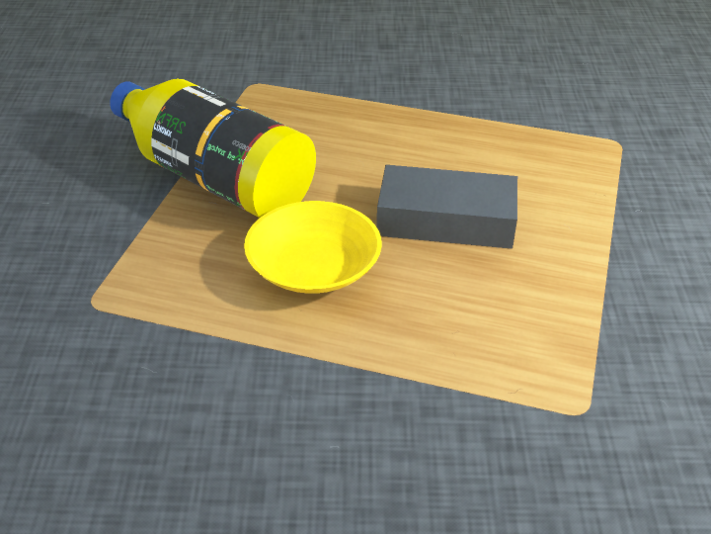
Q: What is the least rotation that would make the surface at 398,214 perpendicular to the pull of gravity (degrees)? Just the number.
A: 89
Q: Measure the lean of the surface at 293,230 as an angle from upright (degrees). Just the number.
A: 51
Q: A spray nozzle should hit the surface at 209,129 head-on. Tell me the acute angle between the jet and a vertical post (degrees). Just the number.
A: 33
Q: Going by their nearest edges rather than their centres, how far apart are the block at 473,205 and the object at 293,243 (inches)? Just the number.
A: 0.3
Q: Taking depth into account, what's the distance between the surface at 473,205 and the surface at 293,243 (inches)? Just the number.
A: 5.2
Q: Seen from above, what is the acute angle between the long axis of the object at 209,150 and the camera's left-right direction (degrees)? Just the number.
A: 38
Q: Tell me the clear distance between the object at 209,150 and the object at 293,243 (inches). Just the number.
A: 0.2
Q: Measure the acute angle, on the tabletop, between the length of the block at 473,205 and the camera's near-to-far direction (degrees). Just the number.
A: 83
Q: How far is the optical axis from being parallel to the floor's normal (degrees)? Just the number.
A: 49
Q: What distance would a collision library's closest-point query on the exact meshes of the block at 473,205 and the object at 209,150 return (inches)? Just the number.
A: 2.1
